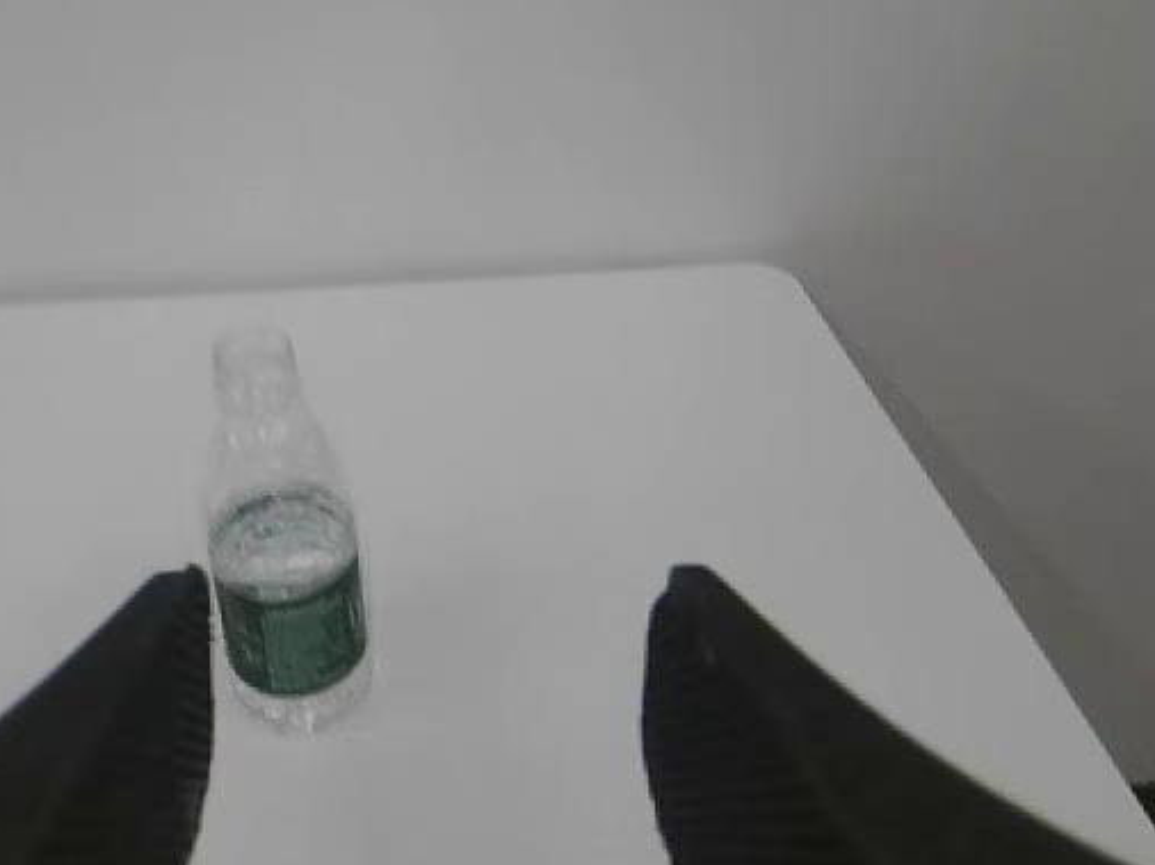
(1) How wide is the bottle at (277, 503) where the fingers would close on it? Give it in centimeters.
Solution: around 5.5 cm
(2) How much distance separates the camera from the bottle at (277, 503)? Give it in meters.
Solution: around 0.424 m
